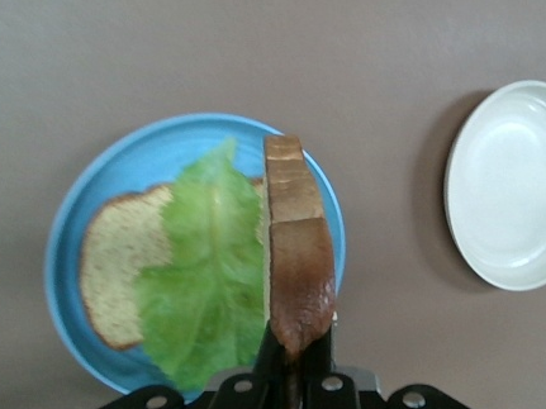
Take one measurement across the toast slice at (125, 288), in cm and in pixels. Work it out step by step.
Real size: about 10.2 cm
Endpoints: (125, 194), (125, 348)
Size in pixels = 348 - 194 = 154 px
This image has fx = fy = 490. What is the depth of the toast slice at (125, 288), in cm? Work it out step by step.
Distance = focal length * real size / size in pixels = 490 * 10.2 / 154 = 32.5 cm
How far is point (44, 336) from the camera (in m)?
0.32
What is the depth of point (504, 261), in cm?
48.2
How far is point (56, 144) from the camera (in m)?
0.31
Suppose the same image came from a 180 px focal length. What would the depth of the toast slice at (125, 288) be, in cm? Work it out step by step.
Distance = focal length * real size / size in pixels = 180 * 10.2 / 154 = 11.9 cm
